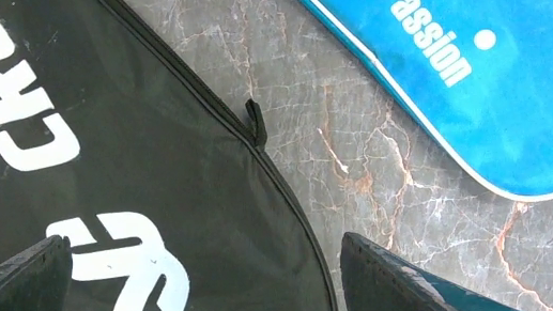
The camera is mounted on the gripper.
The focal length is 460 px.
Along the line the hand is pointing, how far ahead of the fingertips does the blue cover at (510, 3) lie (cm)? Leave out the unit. 15
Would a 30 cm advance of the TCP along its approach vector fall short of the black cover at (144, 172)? no
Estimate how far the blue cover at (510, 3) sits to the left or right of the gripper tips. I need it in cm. right: 16
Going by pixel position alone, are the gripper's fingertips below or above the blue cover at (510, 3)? below
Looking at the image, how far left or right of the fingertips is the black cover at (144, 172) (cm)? left: 4
